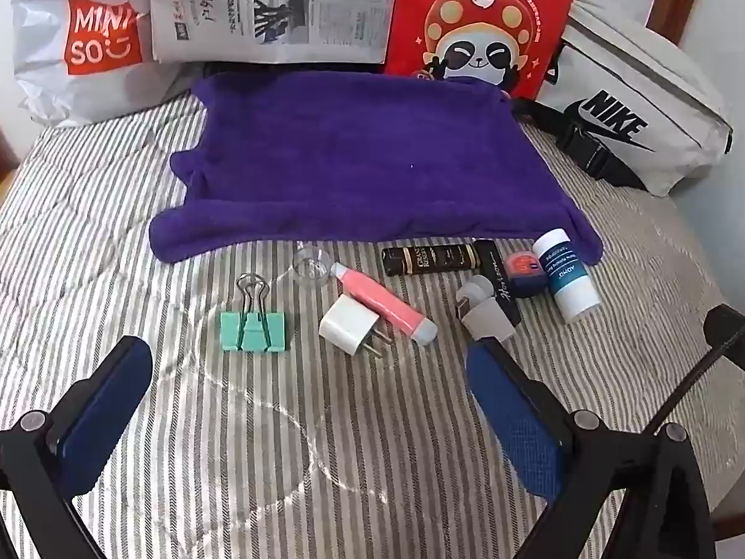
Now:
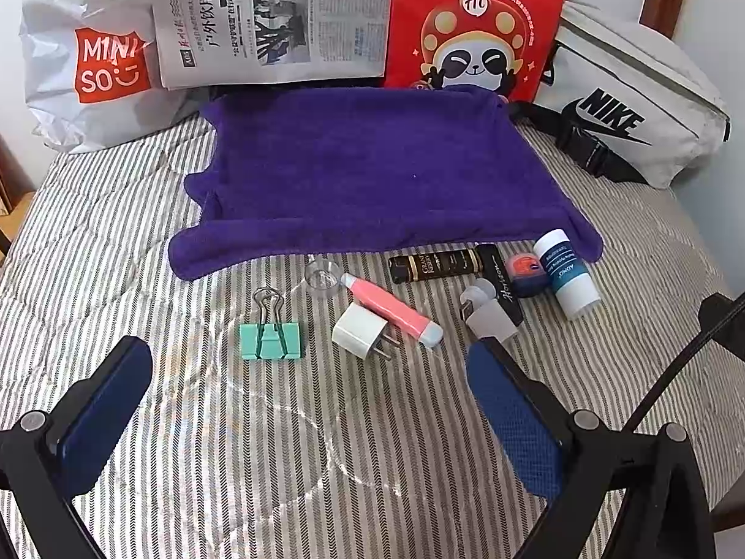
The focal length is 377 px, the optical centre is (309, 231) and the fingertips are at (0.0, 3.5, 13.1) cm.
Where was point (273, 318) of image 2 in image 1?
[257, 307]
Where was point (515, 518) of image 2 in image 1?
[506, 529]
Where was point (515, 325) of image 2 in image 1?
[513, 325]
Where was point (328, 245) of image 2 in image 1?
[320, 233]
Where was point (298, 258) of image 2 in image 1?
[286, 244]
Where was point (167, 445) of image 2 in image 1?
[139, 439]
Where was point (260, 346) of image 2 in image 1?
[241, 337]
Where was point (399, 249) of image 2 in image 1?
[393, 240]
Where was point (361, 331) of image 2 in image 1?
[351, 325]
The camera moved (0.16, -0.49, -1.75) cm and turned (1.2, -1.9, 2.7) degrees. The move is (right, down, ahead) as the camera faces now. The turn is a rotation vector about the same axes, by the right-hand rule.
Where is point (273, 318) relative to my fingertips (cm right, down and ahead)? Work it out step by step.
In image 1: (257, 307)
Lens distortion: small
Corrected for the turn = (257, 307) rotated by (-1.2, 1.9, -2.7) degrees = (273, 317)
Parallax in y = 317 - 318 = -1 px, too small to triangulate
Estimated depth ≈ 27.4 cm
Right of the camera ≈ -2.7 cm
Down from the camera ≈ 6.5 cm
From the fingertips = (right, down, depth) - fingertips = (-2.7, 6.5, 27.4) - (0.0, 3.5, 13.1) = (-2.7, 3.0, 14.3) cm
Between the fingers? no
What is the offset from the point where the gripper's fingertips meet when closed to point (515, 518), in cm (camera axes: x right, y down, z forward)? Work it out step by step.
In image 1: (506, 529)
Lens distortion: too large to triangulate
Estimated depth ≈ 16.4 cm
Right of the camera ≈ 13.5 cm
Down from the camera ≈ 18.8 cm
From the fingertips = (right, down, depth) - fingertips = (13.5, 18.8, 16.4) - (0.0, 3.5, 13.1) = (13.5, 15.3, 3.3) cm
Between the fingers? no
